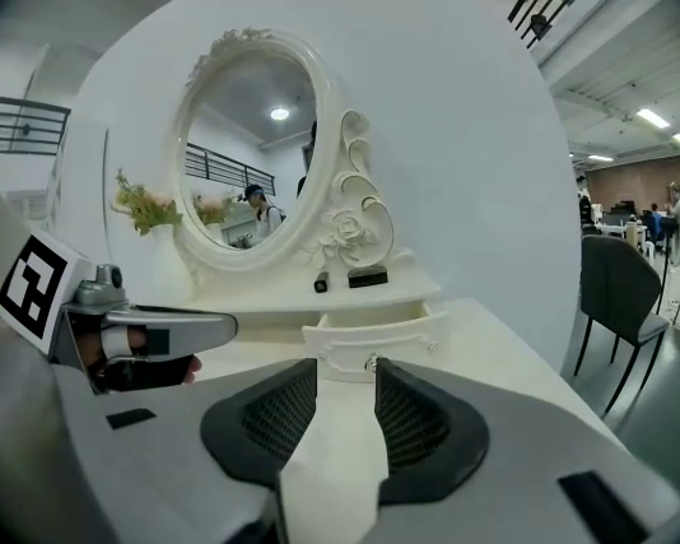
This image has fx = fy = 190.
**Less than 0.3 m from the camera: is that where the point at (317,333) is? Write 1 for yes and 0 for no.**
1

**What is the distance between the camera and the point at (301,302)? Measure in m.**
The point at (301,302) sits about 0.29 m away.

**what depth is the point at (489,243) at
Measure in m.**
I'd say 0.36 m.

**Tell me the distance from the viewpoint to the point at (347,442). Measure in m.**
I'd say 0.14 m.

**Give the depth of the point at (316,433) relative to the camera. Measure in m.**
Estimated at 0.16 m.

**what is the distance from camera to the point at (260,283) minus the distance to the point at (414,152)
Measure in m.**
The point at (260,283) is farther by 0.08 m.

